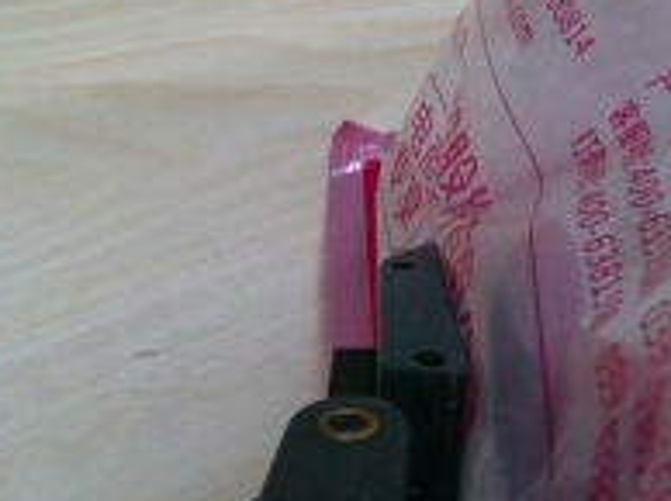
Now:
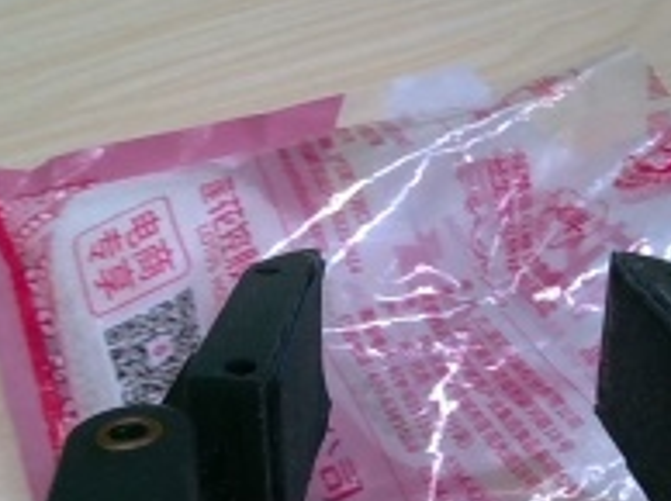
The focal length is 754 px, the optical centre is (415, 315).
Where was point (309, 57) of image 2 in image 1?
out of view
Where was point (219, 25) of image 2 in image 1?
out of view
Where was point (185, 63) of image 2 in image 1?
out of view
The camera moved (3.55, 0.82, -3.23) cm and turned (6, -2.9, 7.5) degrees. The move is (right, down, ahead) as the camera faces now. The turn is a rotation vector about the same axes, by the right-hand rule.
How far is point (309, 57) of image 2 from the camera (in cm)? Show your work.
Same point in image 1: out of view, so can't triangulate
Estimated depth ≈ 27.1 cm
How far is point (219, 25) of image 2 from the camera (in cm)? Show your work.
Same point in image 1: out of view, so can't triangulate
Estimated depth ≈ 27.2 cm
